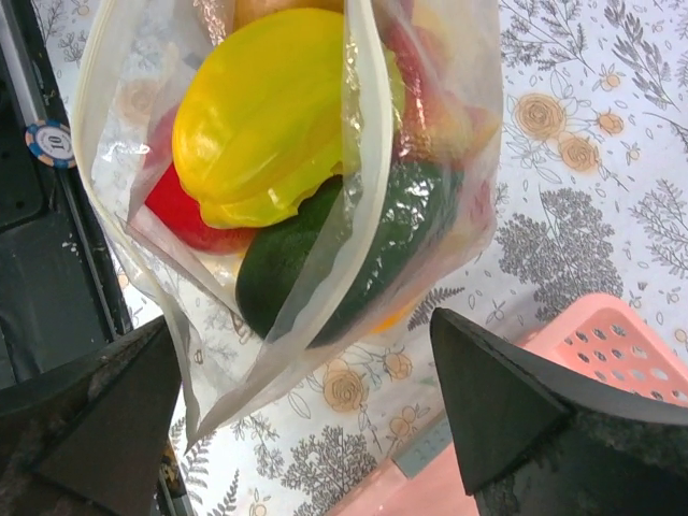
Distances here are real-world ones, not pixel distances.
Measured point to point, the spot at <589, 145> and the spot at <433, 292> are 7 inches apart.
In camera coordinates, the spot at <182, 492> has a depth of 11 inches.
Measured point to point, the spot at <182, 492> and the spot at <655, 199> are 15 inches apart.
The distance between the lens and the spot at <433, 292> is 13 inches.
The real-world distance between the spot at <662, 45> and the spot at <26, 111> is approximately 20 inches.
